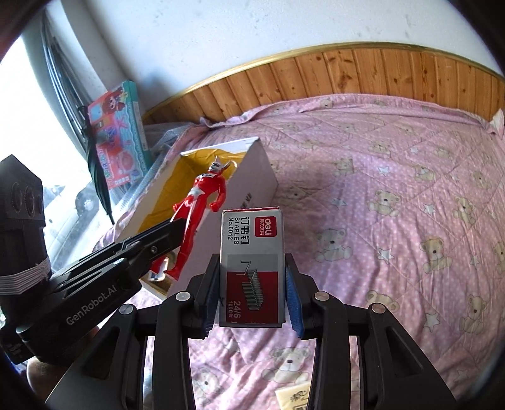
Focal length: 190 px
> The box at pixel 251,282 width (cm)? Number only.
3.6
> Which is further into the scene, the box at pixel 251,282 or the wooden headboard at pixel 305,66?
wooden headboard
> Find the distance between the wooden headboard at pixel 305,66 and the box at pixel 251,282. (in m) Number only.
0.640
